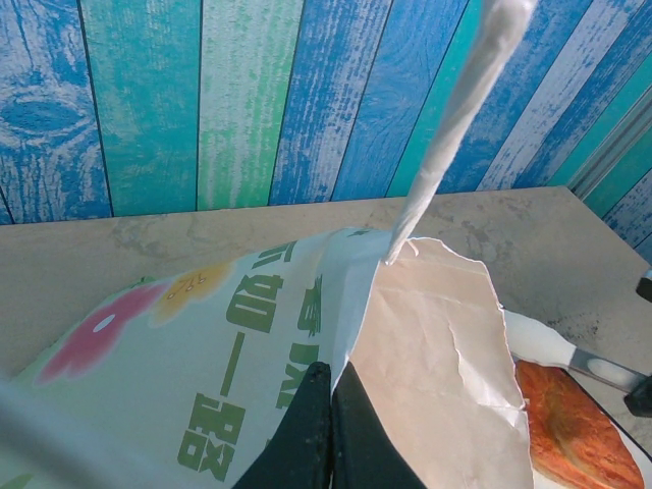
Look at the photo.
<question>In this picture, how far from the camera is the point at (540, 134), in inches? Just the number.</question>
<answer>26.0</answer>
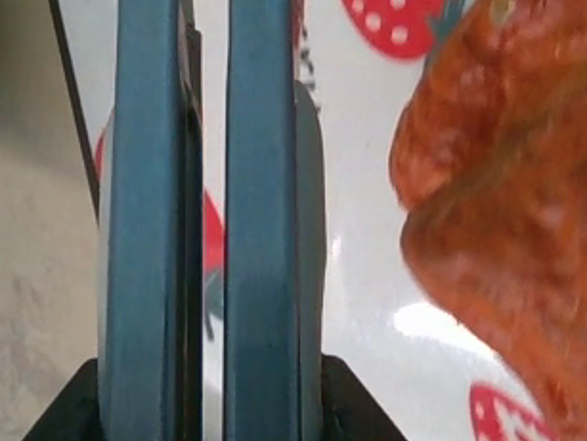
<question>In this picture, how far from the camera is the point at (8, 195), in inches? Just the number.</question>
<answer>14.6</answer>
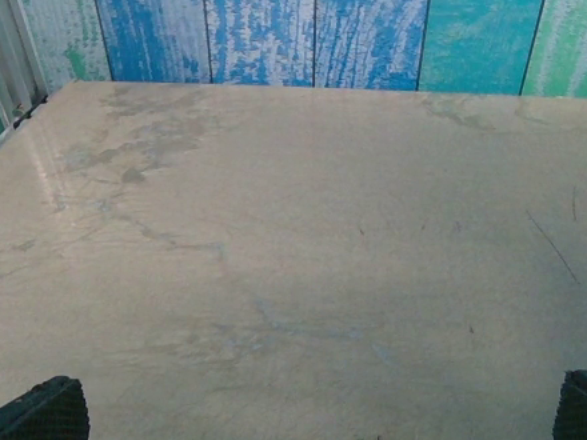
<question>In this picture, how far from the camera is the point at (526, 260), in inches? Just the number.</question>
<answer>11.2</answer>
